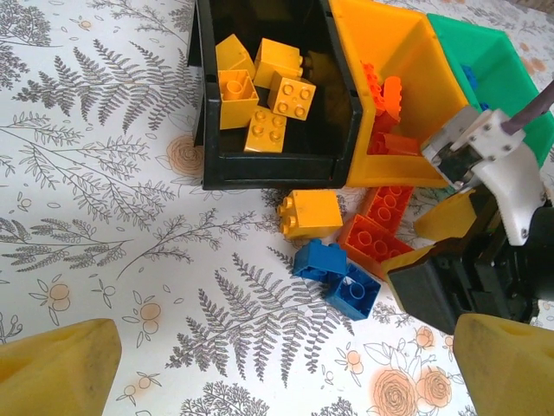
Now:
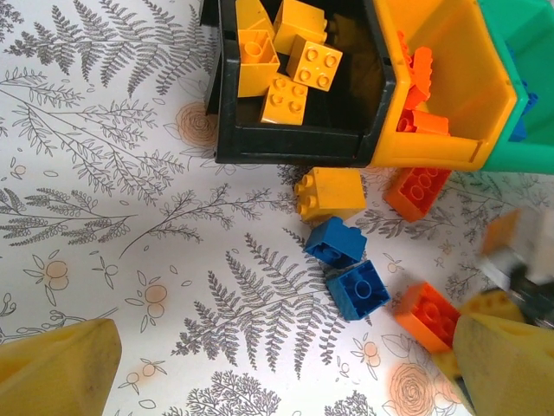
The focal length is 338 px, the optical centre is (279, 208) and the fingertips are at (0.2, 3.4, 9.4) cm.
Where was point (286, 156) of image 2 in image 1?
[266, 181]
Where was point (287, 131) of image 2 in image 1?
[266, 158]
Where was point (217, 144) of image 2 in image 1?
[203, 173]
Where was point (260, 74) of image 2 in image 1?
[242, 108]
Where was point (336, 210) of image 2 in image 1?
[315, 228]
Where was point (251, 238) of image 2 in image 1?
[238, 257]
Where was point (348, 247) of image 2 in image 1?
[331, 263]
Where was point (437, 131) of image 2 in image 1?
[408, 152]
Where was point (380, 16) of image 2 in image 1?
[346, 53]
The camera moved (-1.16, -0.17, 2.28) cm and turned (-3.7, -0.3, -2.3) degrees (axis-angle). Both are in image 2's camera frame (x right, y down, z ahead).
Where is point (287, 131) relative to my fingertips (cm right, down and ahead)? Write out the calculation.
Match in image 1: (266, 158)
Lens distortion: small
Without the rotation = (266, 158) rotated by (3.7, 0.3, 2.3) degrees = (270, 135)
Disparity in x = 270 - 287 = -17 px
Pixels from centre = 270 - 279 = -9 px
Depth = (focal length * move right - pixels from centre * move ahead) / disparity = (338 * (-1.16) - (-9) * 2.28) / (-17) = (-392.08 - (-20.52)) / (-17) = -371.56 / (-17) = 21.9 cm
Right of the camera = (x - centre x) * depth / focal length = (287 - 279) * 21.9 / 338 = 0.5 cm
Down from the camera = (y - centre y) * depth / focal length = (131 - 208) * 21.9 / 338 = -5.0 cm
Offset = (right, down, depth) - fingertips = (0.5, -5.0, 21.9) - (0.2, 3.4, 9.4) = (0.3, -8.4, 12.5) cm
Between the fingers? no
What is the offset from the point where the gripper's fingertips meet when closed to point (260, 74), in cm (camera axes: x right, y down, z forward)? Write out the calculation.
Match in image 1: (242, 108)
Lens distortion: small, but the parallax is too slight for a reliable depth
Estimated depth ~ 24.7 cm
Right of the camera = (x - centre x) * depth / focal length = (260 - 279) * 24.7 / 338 = -1.4 cm
Down from the camera = (y - centre y) * depth / focal length = (74 - 208) * 24.7 / 338 = -9.8 cm
Offset = (right, down, depth) - fingertips = (-1.4, -9.8, 24.7) - (0.2, 3.4, 9.4) = (-1.6, -13.2, 15.3) cm
Between the fingers? no
